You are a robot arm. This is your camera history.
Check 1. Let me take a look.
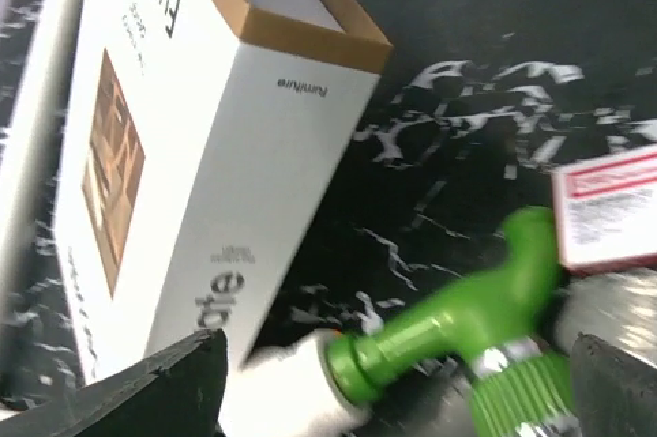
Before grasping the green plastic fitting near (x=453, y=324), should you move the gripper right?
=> Yes
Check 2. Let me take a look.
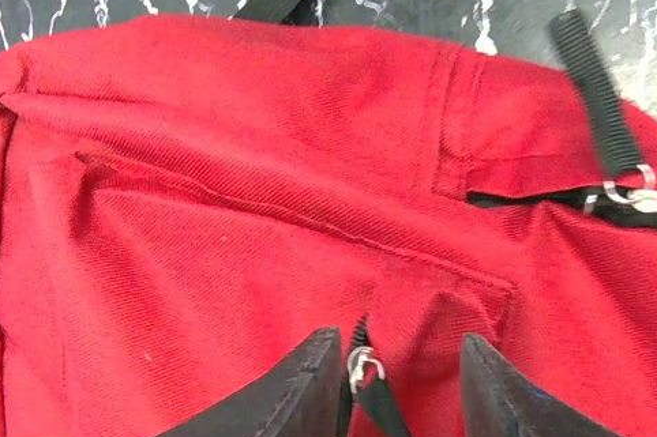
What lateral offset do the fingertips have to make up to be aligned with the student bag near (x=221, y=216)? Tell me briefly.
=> Approximately 0.059 m left.
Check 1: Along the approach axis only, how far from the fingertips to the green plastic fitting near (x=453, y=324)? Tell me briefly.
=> Roughly 0.036 m.
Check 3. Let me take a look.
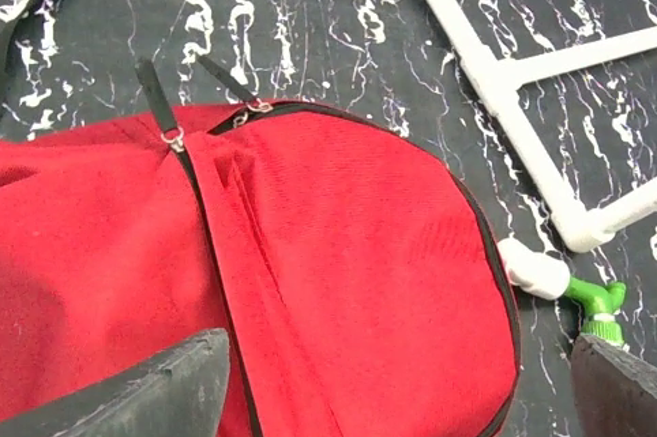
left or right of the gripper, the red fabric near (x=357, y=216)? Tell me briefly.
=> Looks like left.
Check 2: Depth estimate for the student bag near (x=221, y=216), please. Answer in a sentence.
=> I'd estimate 0.196 m.
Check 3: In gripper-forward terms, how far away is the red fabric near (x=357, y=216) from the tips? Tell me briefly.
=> About 0.215 m.
